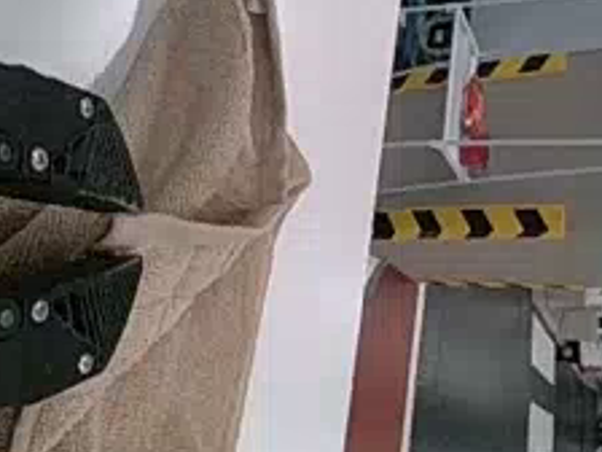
Quick one: depth of the spot at pixel (x=452, y=356)? No need to be exact. Answer: 3.6 meters
Tell me how far into the scene the towel seen at (x=192, y=356) sits, measured from the camera. No need to be exact. Answer: 0.3 meters
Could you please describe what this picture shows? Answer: A black two-fingered gripper is at a piece of brown fabric over a white surface, with yellow-and-black striped markings and a red object in the background.
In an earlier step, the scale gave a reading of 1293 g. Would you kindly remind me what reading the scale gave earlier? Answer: The scale gave a reading of 1293 g.
Depth of the spot at pixel (x=401, y=224) from the viewer? No need to be exact. Answer: 2.2 meters
What's the distance to the spot at pixel (x=404, y=380) from the camera position? No need to be exact. Answer: 2.9 meters
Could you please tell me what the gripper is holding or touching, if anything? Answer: A piece of brown cloth.
